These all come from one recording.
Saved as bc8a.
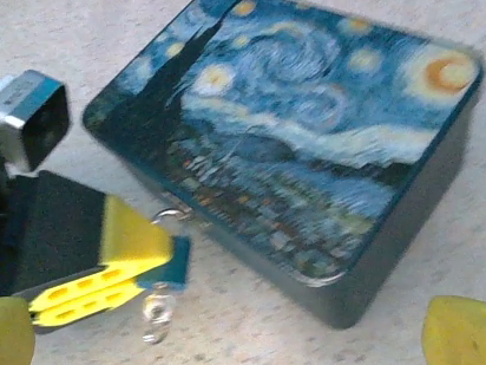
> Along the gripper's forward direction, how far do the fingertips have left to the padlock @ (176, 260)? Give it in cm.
11.0 cm.
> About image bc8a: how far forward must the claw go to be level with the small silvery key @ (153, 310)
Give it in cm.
12.5 cm.
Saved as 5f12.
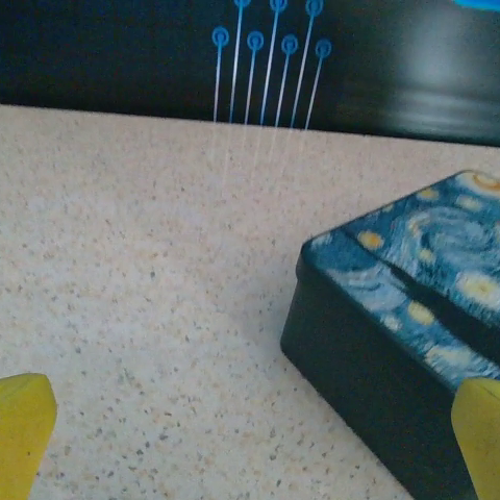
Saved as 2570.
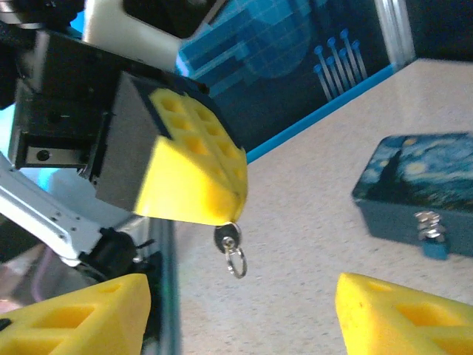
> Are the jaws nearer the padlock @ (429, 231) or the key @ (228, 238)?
The key.
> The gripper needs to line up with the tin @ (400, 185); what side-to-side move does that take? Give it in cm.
Right: 18.6 cm.
